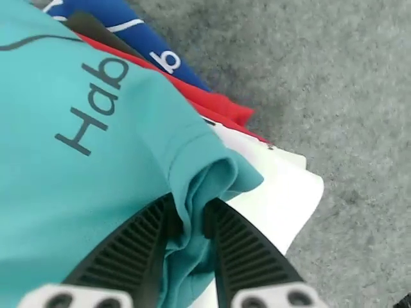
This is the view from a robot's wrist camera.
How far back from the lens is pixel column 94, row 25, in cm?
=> 18.2 cm from the camera.
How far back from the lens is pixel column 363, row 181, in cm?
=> 24.2 cm from the camera.
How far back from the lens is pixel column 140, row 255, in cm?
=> 9.5 cm from the camera.
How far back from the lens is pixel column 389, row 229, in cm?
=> 24.6 cm from the camera.
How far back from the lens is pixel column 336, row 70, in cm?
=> 23.5 cm from the camera.
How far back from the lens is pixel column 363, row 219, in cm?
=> 24.3 cm from the camera.
